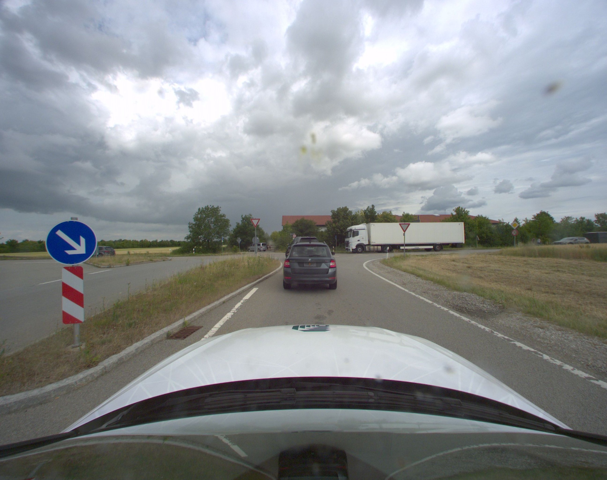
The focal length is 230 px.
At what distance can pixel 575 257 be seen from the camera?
1485 centimetres

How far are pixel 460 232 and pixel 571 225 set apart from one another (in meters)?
40.1

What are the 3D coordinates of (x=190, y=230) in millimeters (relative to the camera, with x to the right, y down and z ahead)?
(-20981, -1383, 40438)

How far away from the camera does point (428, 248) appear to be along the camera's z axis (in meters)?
30.9

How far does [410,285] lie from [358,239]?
22.5m

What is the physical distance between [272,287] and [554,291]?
324 inches

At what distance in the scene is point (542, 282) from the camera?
326 inches

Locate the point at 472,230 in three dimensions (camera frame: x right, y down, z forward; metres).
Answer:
(32.27, -1.59, 44.38)

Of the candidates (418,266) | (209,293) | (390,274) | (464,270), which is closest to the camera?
(209,293)

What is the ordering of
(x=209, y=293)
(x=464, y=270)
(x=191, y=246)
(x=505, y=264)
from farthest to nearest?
(x=191, y=246)
(x=505, y=264)
(x=464, y=270)
(x=209, y=293)

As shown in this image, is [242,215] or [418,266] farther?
[242,215]

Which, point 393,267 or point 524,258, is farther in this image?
point 524,258

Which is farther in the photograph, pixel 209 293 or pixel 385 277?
pixel 385 277

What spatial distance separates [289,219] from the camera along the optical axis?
2534 inches

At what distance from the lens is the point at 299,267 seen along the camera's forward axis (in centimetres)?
633

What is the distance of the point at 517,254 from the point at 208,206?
40.5 m

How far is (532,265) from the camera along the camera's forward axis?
12.5 m

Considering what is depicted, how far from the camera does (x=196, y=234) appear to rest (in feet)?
126

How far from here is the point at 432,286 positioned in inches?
301

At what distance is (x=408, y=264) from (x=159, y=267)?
15420 millimetres

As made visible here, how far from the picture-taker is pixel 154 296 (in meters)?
5.51

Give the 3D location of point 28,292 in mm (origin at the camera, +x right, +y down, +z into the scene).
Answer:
(-9144, 1741, 7450)

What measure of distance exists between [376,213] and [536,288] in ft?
140
